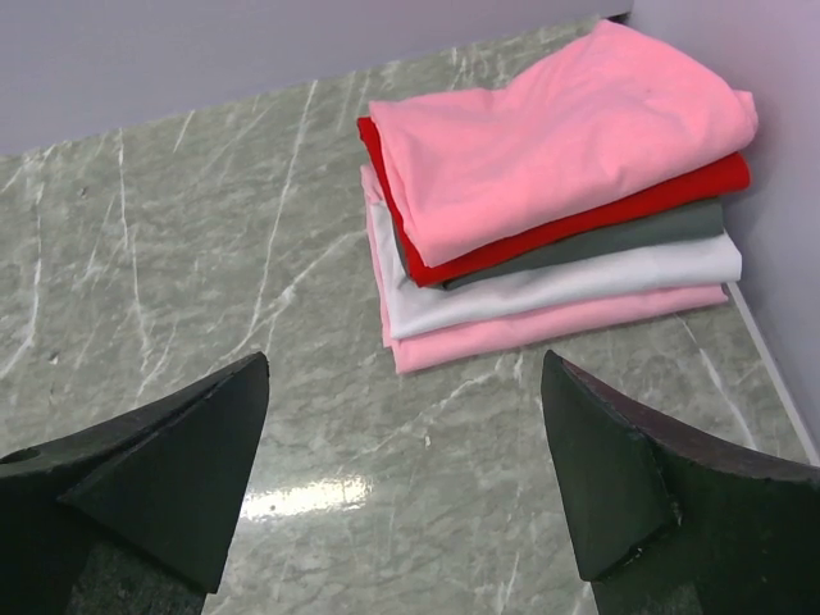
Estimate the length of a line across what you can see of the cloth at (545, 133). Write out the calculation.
True span: about 24.3 cm
Endpoints: (392, 188), (714, 74)
Span in pixels = sqrt((714 - 392)^2 + (188 - 74)^2) = 342 px
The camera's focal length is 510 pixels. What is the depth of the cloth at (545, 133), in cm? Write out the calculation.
Depth = focal length * true span / span in pixels = 510 * 24.3 / 342 = 36.2 cm
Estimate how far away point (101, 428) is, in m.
0.09
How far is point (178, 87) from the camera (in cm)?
56.2
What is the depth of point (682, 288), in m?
0.39
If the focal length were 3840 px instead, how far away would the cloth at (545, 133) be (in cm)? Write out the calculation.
Depth = focal length * true span / span in pixels = 3840 * 24.3 / 342 = 272.8 cm
